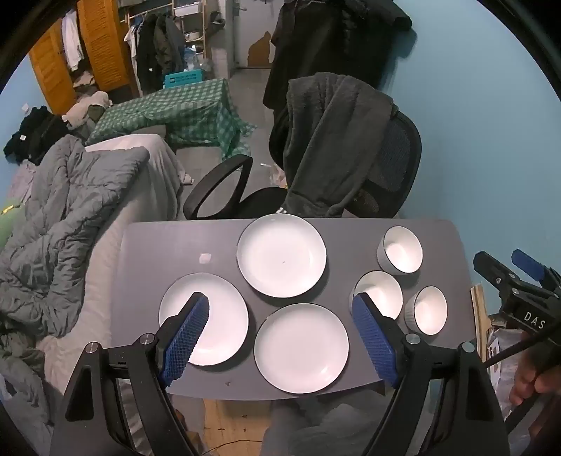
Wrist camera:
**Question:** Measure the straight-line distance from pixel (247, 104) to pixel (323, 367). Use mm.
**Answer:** 2047mm

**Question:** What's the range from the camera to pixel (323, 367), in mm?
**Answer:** 332mm

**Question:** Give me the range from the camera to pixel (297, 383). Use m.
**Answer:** 0.311m

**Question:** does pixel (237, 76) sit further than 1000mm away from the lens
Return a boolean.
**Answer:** true

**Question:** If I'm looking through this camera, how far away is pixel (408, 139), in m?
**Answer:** 0.420m

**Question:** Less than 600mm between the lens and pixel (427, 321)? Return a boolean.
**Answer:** true

